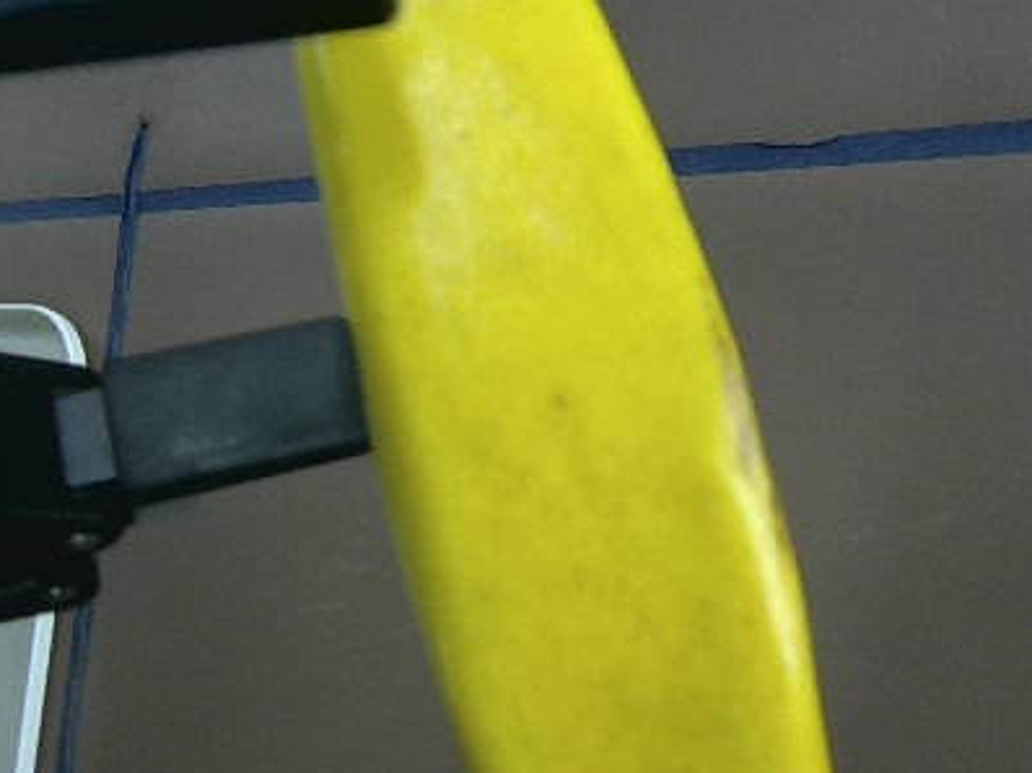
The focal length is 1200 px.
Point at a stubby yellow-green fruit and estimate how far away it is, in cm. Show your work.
Location: (558, 411)
Endpoints: (371, 432), (729, 336)
Span in pixels = sqrt((729 - 371)^2 + (432 - 336)^2) = 371 px
Physical span ≈ 3.9 cm
Depth = focal length * physical span / span in pixels = 1200 * 3.9 / 371 = 12.6 cm
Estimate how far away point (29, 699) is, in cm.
50.7
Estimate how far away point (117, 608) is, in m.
0.496
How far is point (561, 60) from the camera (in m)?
0.130
